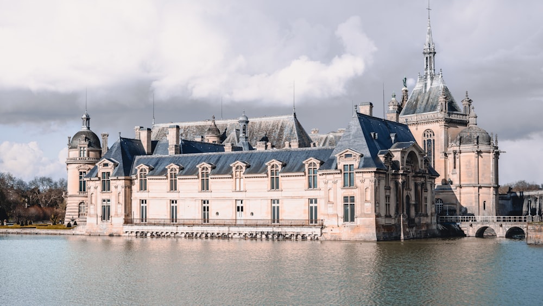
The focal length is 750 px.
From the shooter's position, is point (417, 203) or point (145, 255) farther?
point (417, 203)

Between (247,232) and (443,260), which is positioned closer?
(443,260)

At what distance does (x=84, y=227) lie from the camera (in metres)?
79.6

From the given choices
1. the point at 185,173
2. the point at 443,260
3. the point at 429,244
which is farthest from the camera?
the point at 185,173

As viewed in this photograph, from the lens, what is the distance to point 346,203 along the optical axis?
63.5 metres

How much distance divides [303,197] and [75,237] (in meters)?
25.2

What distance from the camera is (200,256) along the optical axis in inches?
2051

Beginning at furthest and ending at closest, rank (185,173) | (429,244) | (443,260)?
(185,173), (429,244), (443,260)

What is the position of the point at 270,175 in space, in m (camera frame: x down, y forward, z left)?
(2.05, 69.44, 0.08)

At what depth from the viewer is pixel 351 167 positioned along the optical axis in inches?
2507

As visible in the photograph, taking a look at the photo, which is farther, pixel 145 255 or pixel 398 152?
pixel 398 152

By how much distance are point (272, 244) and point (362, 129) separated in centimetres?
1303

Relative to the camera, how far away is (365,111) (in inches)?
2945

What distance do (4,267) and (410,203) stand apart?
36.8 meters

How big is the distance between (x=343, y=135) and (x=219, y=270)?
83.5 feet

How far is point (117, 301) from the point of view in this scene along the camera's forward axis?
34.8m

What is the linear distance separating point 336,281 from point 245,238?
2926 centimetres

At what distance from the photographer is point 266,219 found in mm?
69562

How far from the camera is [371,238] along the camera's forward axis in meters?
62.2

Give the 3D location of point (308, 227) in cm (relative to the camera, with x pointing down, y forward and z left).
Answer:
(641, 6488, -316)

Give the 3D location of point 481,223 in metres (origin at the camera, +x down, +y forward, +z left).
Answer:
(6.85, 73.06, -20.42)

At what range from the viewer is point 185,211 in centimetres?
7444

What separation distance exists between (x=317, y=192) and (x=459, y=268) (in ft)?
74.7
